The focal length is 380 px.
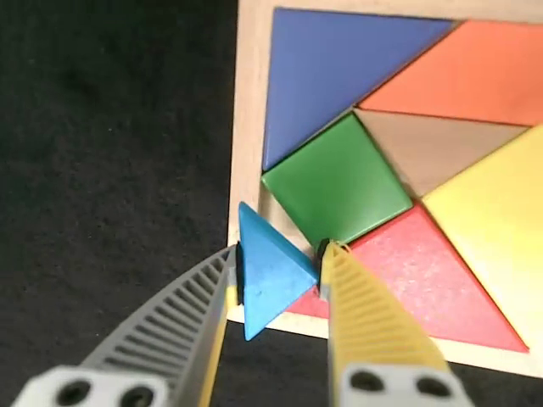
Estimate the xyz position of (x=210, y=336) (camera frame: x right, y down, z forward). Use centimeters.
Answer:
(-1.3, 3.4, 9.5)

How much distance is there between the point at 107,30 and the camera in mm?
127

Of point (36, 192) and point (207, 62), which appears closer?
point (207, 62)

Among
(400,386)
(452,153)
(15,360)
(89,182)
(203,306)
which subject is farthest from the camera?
(15,360)

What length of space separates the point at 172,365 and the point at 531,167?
0.114 metres

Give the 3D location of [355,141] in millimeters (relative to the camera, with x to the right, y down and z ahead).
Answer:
(30, -18, 122)

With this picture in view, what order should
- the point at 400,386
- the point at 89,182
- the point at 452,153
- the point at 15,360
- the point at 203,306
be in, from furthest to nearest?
the point at 15,360 → the point at 89,182 → the point at 452,153 → the point at 203,306 → the point at 400,386

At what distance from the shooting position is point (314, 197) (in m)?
0.131

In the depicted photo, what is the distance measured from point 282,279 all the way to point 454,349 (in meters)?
0.074

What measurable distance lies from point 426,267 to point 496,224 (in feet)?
0.085

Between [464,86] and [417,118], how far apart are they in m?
0.015

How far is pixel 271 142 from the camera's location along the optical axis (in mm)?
128

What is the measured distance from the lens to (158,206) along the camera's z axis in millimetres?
148

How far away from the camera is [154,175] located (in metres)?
0.143

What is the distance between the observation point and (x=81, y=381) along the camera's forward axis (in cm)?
7.1

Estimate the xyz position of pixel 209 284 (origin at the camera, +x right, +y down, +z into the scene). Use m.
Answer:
(-0.014, 0.023, 0.106)

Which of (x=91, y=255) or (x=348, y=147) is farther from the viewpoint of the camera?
(x=91, y=255)

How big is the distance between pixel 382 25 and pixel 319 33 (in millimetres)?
17

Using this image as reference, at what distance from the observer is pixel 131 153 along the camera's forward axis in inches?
5.59

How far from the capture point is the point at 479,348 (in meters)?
0.140

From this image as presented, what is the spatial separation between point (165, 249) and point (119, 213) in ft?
0.075

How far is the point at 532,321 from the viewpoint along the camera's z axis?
0.134 meters

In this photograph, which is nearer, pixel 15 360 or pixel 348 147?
pixel 348 147
